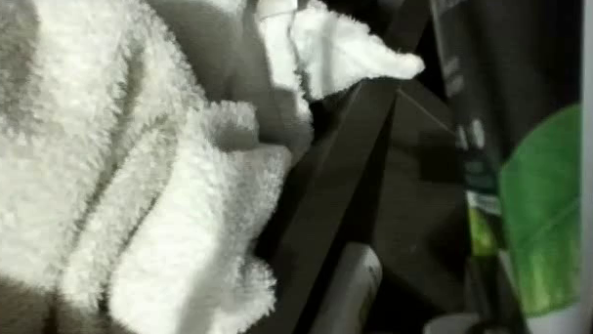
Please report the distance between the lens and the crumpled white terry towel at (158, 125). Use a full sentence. The crumpled white terry towel at (158, 125) is at a depth of 10.4 inches.
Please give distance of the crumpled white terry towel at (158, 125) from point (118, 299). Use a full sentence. The distance of the crumpled white terry towel at (158, 125) from point (118, 299) is about 2.4 inches.
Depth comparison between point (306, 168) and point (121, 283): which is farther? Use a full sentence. Of point (306, 168) and point (121, 283), the one farther from the camera is point (306, 168).
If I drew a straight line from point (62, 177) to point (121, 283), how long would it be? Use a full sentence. Point (62, 177) and point (121, 283) are 1.6 inches apart.
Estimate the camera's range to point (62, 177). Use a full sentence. The camera depth at point (62, 177) is 9.1 inches.
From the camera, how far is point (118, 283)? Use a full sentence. In camera coordinates, point (118, 283) has a depth of 9.7 inches.
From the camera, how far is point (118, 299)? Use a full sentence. The camera's distance to point (118, 299) comes out to 9.7 inches.
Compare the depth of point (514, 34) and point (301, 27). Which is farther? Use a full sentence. Of point (514, 34) and point (301, 27), the one farther from the camera is point (301, 27).
